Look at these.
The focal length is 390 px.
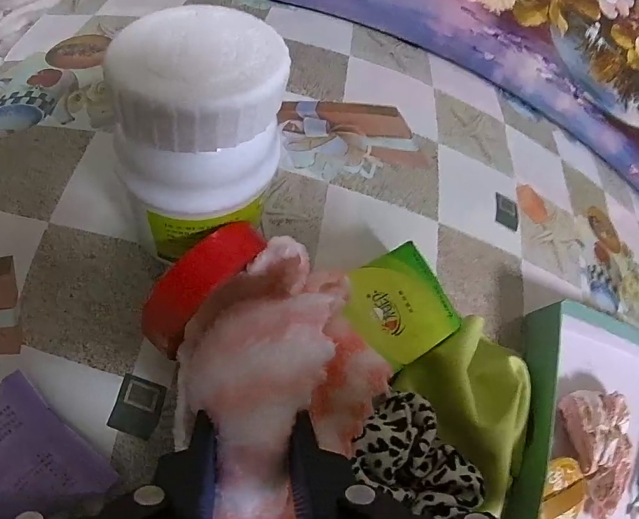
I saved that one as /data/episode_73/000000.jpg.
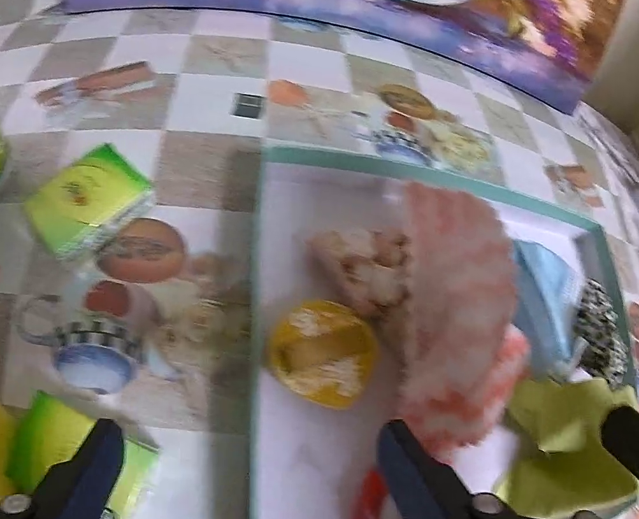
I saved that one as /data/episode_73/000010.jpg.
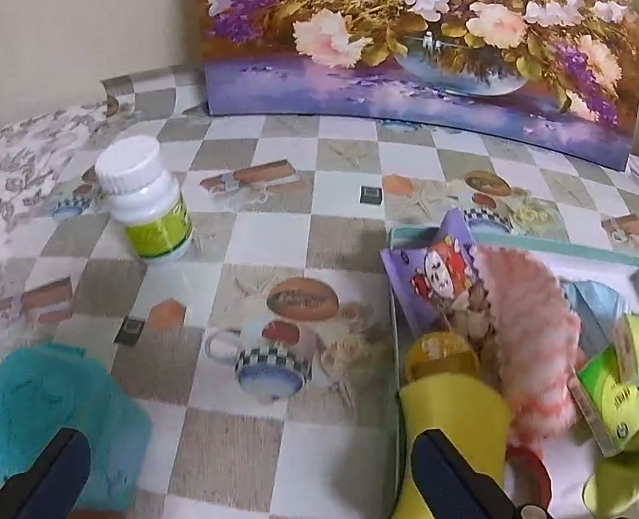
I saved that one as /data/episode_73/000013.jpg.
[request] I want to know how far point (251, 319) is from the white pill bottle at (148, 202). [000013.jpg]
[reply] Best guess: 115 mm.
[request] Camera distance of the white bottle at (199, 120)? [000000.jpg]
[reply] Estimated at 86 mm.
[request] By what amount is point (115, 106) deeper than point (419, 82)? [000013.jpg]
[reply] 75 mm farther.
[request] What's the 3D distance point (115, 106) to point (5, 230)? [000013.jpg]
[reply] Somewhere around 256 mm.
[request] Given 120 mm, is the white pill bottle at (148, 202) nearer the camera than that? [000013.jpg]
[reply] No
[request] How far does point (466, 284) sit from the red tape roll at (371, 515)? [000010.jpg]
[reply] ~112 mm
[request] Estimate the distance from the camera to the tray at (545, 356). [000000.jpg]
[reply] I'd say 183 mm.
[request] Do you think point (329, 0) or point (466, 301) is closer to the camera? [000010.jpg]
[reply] Point (466, 301), by the look of it.
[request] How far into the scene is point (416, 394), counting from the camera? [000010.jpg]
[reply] Roughly 155 mm.
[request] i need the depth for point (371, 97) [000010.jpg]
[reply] Maybe 299 mm.
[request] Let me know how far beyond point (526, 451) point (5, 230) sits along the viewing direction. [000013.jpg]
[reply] It's 154 mm farther away.
